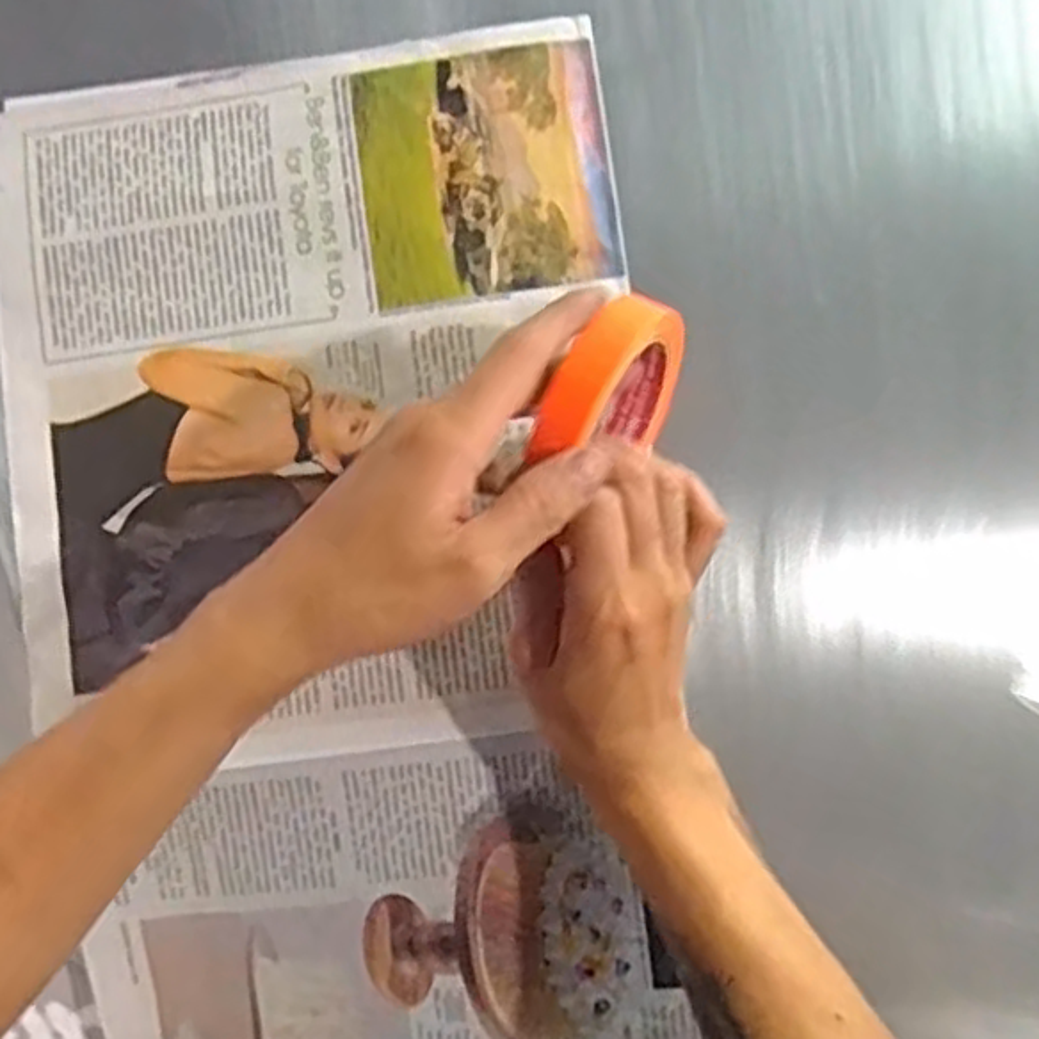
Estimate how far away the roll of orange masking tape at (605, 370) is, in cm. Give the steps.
Endpoints: (524, 467), (680, 314)
Real size: about 8.2 cm
Size in pixels = sqrt((680 - 524)^2 + (467 - 314)^2) = 219 px
Focal length: about 1030 px
Distance = focal length * real size / size in pixels = 1030 * 8.2 / 219 = 38.6 cm
